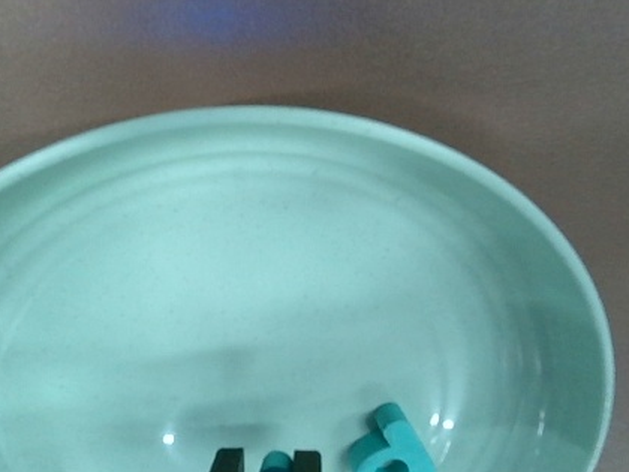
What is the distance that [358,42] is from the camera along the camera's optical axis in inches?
5.27

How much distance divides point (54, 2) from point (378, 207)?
0.08 meters

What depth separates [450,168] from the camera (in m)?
0.13

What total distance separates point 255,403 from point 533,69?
0.379 ft

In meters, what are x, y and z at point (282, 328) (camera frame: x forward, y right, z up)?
(0.156, -0.009, -0.025)

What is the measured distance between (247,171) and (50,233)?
1.84 inches

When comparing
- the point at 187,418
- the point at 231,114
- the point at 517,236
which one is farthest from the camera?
the point at 187,418

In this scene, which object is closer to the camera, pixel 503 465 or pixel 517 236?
pixel 517 236

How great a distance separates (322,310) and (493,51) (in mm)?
77

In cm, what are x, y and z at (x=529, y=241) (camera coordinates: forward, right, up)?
(13.9, 5.1, -0.2)

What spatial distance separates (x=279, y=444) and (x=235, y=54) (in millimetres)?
112

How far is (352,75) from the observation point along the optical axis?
13.7 centimetres

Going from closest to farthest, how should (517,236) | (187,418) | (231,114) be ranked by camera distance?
(231,114) → (517,236) → (187,418)

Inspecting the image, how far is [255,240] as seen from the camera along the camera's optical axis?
14.4 centimetres

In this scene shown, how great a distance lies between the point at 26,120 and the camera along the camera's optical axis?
130 millimetres

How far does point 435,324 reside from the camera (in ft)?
0.53

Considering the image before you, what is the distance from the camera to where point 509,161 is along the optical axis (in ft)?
0.50

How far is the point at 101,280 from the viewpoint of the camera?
5.54 inches

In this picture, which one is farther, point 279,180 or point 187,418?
point 187,418

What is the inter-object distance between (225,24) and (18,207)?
0.06 meters

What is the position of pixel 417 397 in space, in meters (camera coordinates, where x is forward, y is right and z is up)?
(0.173, 0.031, -0.049)

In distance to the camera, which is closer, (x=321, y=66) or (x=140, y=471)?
(x=321, y=66)

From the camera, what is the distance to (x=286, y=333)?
0.16 meters
